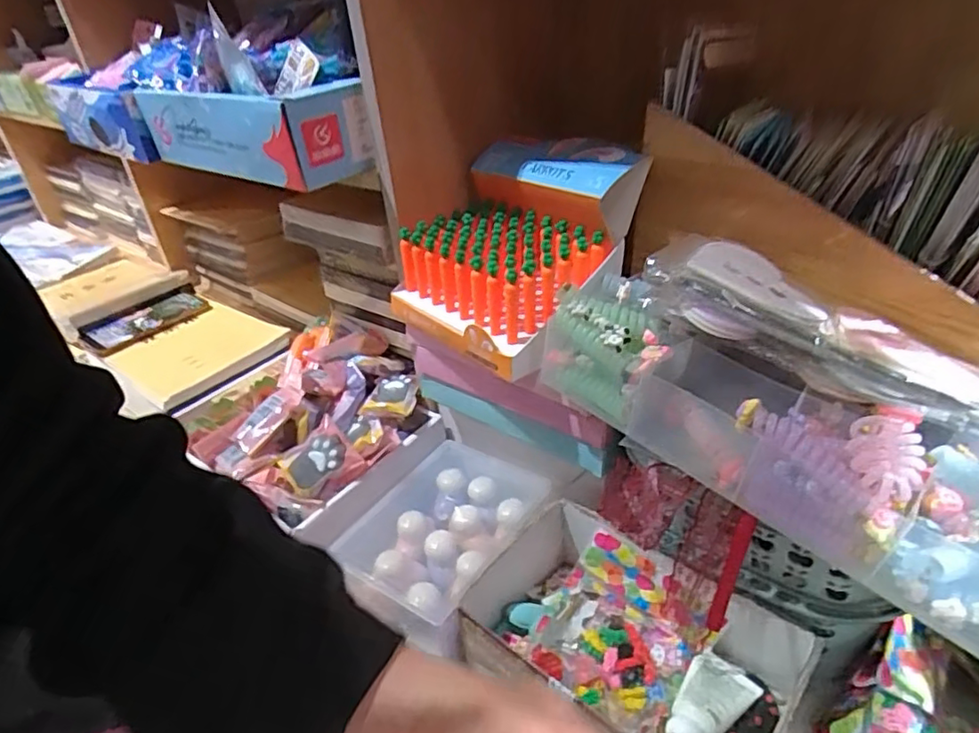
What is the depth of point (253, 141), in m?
0.555
